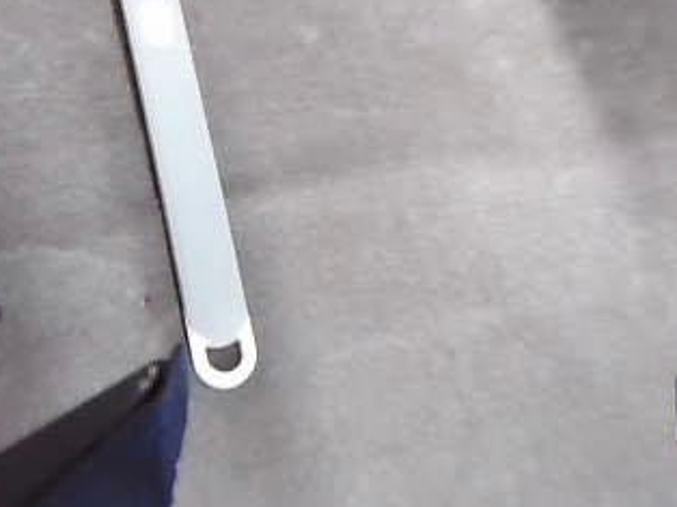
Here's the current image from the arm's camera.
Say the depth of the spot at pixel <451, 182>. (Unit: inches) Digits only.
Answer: 14.7
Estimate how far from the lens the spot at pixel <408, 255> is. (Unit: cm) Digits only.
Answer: 35.2
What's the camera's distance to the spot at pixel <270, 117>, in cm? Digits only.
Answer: 35.4
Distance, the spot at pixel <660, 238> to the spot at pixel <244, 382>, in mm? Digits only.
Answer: 194
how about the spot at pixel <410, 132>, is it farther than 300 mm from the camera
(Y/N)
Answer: Y
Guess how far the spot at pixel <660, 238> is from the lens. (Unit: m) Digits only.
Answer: 0.403
